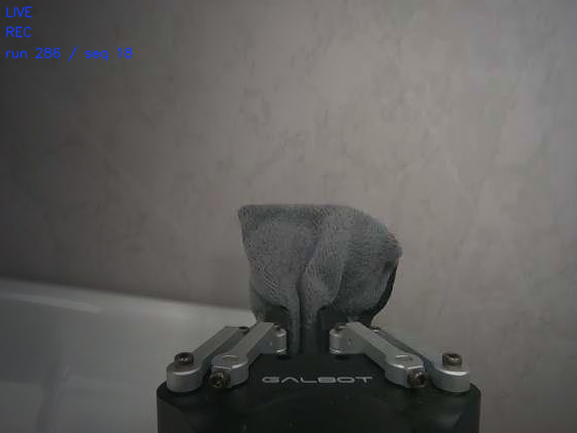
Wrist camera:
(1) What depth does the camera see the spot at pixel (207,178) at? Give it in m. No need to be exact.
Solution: Around 0.31 m
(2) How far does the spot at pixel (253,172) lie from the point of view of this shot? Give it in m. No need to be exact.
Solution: Around 0.31 m
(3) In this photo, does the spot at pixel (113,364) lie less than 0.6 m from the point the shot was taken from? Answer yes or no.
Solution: Yes
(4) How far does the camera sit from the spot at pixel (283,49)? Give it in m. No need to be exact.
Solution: Around 0.28 m
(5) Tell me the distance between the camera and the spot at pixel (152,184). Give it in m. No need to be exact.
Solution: Around 0.30 m
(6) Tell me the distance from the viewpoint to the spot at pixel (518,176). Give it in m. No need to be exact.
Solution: Around 0.34 m
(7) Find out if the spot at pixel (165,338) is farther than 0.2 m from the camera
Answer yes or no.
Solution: Yes
